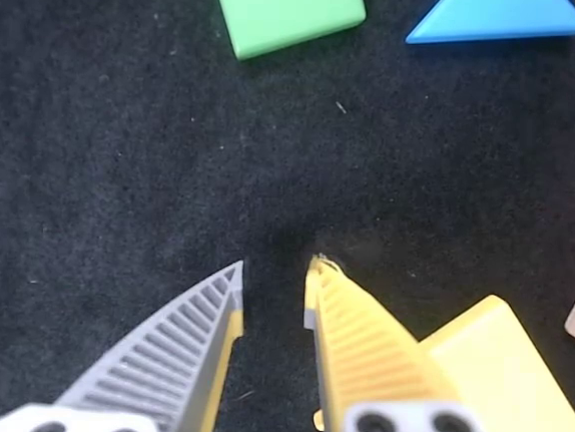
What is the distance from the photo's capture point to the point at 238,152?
142 mm

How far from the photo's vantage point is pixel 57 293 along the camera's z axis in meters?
0.151

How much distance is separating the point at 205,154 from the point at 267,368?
0.073 m

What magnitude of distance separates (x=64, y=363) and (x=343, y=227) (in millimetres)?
106

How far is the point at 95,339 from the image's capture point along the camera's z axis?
0.153m

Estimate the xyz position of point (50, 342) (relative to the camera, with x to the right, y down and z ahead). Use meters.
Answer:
(-0.081, 0.043, 0.154)

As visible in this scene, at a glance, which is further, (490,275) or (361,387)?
(490,275)

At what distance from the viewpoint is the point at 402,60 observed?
5.41 inches

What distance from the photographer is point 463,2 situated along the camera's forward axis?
0.125m

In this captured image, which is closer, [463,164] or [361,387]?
[361,387]

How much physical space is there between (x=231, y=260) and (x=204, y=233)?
1.2 cm

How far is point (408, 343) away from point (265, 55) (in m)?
0.092

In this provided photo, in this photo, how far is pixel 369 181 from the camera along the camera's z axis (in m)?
0.142

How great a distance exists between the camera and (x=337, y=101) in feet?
0.456

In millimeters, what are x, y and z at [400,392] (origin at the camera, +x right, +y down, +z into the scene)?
(21, 33, 85)

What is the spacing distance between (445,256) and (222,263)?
71 mm

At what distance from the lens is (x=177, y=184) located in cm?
14.3

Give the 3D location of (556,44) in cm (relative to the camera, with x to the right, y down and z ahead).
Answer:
(8.0, -5.1, 13.6)

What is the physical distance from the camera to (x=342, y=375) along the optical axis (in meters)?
0.090

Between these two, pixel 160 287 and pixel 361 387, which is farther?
pixel 160 287

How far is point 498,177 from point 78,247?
13.6 centimetres
